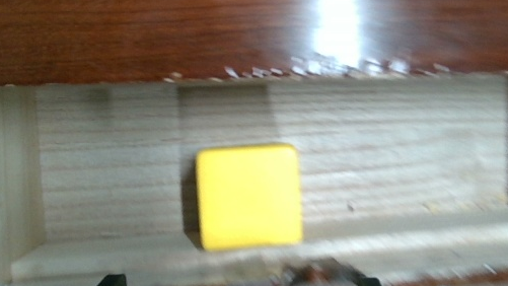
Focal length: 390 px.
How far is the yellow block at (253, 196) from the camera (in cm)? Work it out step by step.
Real size ≈ 5.1 cm
Opposite edges: (199, 200), (299, 193)
Size in the image = √((299 − 199)² + (200 − 193)²) = 100 px
Distance = focal length × real size ÷ size in the image = 390 × 5.1 ÷ 100 = 19.9 cm
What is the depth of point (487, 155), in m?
0.258
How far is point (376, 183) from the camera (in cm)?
25.0
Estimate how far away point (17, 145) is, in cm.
20.2
